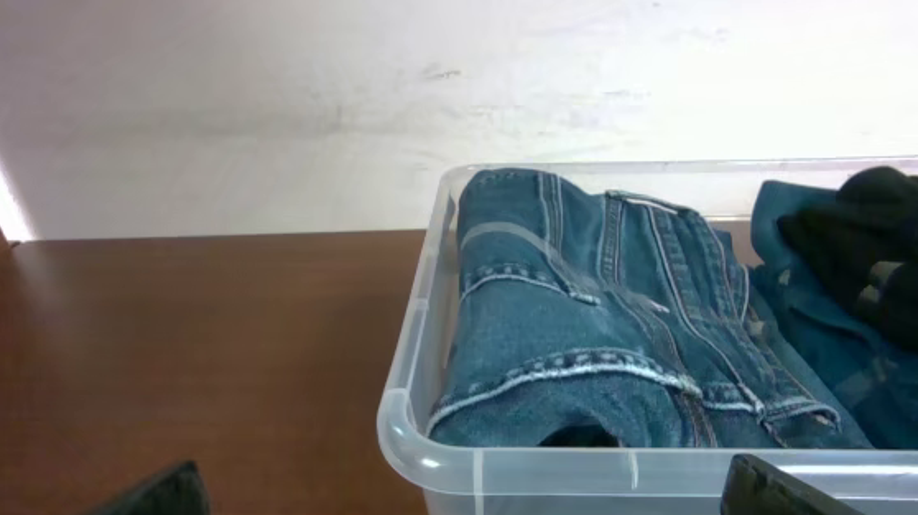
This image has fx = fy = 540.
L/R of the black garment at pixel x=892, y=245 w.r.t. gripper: right
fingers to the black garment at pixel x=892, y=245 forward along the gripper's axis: 20.4 cm
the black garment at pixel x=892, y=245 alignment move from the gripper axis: 23.3 cm right and 3.0 cm down
